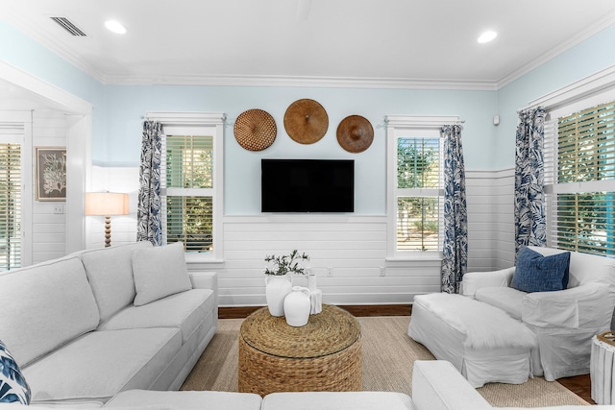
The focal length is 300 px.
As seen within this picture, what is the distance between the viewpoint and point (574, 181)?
2.87 meters

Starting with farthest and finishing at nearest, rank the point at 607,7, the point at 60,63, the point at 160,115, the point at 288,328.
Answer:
the point at 160,115 > the point at 60,63 > the point at 607,7 > the point at 288,328

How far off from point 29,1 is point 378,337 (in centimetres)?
391

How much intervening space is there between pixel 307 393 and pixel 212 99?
330 centimetres

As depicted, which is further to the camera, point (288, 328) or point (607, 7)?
point (607, 7)

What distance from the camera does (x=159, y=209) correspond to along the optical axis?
11.4ft

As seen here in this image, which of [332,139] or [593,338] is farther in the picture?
[332,139]

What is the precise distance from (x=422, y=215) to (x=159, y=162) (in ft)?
10.5

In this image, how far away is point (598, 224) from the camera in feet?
8.68

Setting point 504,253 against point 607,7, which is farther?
point 504,253

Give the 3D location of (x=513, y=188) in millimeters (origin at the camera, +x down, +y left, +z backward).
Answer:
(-190, -2396, -3498)

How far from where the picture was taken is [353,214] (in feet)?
12.0

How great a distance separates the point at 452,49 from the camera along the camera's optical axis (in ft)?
9.72

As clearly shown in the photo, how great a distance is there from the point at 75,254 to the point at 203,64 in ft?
7.43

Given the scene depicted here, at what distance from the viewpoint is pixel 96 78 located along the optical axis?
344 centimetres

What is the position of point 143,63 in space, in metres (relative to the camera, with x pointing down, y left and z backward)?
(-1.52, 1.77, -3.25)

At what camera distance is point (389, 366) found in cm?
228

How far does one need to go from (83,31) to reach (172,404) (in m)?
3.09

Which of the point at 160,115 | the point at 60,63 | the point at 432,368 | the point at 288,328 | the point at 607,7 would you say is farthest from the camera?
the point at 160,115

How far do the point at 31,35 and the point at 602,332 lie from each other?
16.4ft

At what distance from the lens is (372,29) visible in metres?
2.62

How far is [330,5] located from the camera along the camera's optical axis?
7.59 feet

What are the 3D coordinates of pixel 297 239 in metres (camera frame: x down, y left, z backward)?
(0.41, 0.12, -3.60)
